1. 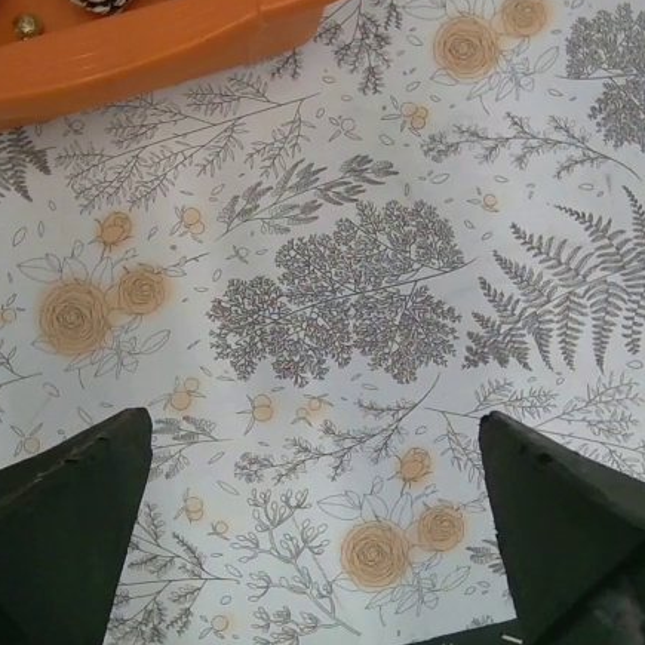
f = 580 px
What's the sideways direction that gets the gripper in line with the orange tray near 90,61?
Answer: Left
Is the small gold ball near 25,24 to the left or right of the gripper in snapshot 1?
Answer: Left
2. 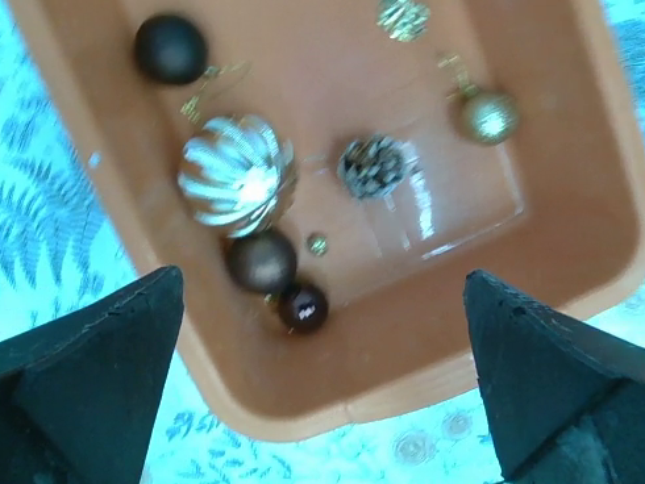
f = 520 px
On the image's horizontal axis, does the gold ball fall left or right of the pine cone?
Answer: Right
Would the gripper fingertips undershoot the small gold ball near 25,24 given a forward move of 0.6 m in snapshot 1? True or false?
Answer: False
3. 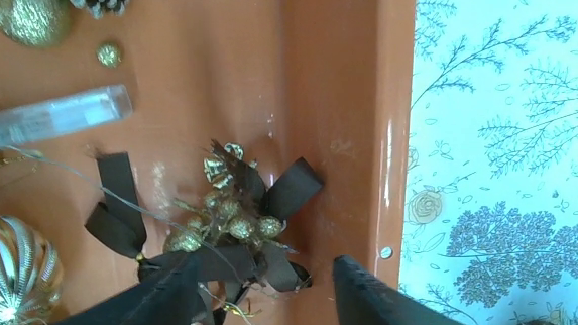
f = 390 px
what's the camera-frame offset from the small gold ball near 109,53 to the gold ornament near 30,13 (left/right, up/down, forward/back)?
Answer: Left by 0.028 m, then up by 0.009 m, then back by 0.029 m
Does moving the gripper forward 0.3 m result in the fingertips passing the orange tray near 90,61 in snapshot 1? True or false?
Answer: True
